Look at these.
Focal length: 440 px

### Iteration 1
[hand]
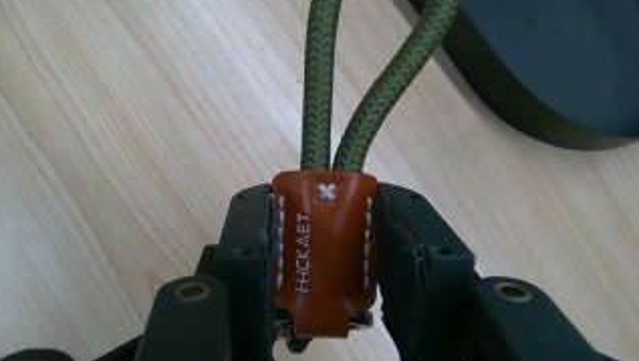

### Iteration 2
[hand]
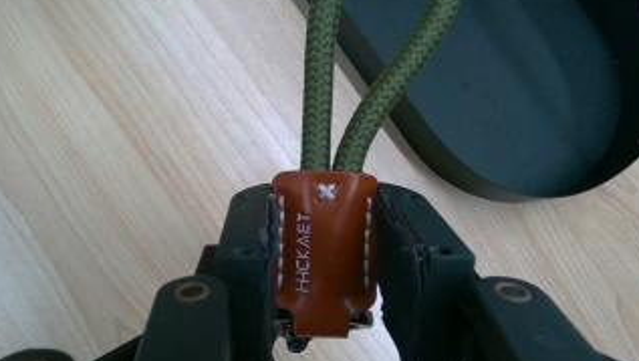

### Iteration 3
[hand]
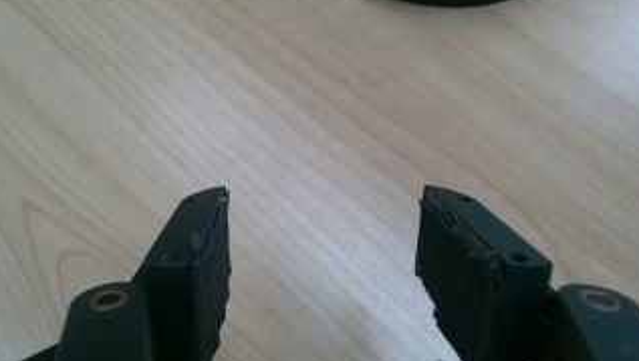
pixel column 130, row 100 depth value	192 millimetres.
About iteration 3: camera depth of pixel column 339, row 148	184 millimetres.
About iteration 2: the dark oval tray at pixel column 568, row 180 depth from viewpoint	268 millimetres.
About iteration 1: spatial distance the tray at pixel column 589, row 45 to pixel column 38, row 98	281 millimetres.
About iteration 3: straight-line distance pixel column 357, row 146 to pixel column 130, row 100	103 millimetres.
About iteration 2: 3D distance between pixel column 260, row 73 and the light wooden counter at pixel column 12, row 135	134 millimetres.
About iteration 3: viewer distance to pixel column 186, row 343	71 millimetres.
